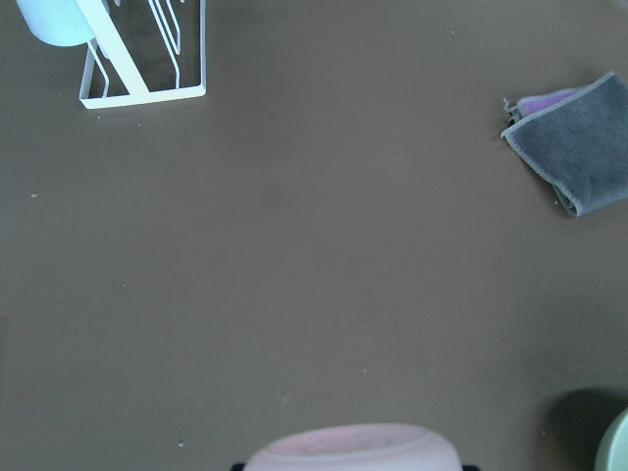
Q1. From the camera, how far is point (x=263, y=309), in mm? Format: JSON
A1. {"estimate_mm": 382}

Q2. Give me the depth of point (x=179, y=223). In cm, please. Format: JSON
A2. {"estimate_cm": 42.2}

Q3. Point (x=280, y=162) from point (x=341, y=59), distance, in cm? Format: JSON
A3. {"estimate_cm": 14.5}

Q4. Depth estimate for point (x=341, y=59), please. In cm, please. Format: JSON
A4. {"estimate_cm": 49.4}

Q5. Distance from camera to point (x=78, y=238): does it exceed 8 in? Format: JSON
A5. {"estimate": true}

